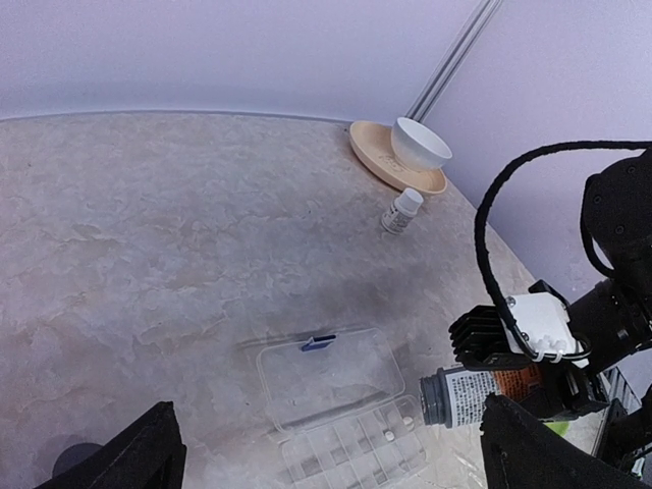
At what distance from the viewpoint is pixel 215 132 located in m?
0.460

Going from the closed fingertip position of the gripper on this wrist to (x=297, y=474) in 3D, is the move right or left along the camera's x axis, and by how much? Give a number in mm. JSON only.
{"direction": "left", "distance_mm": 22}

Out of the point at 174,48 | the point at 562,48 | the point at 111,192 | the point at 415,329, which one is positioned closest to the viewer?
the point at 111,192

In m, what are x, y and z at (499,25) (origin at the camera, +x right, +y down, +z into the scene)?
(0.379, -0.481, 0.626)

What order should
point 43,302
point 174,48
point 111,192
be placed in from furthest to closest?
point 174,48
point 111,192
point 43,302

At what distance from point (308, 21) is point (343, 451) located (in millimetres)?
562

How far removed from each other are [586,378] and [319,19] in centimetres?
57.1

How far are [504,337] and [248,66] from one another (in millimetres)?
506

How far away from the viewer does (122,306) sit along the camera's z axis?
0.811 ft

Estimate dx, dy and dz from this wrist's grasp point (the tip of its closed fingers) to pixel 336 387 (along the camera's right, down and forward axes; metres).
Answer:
(0.007, 0.068, 0.191)

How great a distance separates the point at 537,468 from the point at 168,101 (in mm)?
559

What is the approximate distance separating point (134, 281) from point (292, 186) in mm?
241

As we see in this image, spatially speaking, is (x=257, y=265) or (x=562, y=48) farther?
(x=562, y=48)

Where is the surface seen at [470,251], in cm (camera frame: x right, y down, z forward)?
(23.1, 1.0, 55.0)

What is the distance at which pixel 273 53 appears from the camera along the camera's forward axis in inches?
19.85

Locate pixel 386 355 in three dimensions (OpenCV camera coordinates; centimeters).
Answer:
(5.7, 10.6, 33.4)

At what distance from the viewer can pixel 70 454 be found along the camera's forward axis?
156mm

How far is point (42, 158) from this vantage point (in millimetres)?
294

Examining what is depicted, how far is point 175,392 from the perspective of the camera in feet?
0.736

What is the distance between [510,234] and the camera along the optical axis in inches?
27.87

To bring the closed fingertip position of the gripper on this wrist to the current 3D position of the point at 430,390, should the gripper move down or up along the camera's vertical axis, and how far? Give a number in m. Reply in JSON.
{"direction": "down", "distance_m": 0.061}

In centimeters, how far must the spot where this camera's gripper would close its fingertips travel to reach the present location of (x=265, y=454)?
16.6

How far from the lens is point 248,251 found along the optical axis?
345 millimetres

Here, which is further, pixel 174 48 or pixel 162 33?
pixel 174 48

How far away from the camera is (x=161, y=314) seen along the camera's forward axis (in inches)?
10.23

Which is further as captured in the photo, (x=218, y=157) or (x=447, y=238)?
(x=447, y=238)

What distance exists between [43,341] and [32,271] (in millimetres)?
65
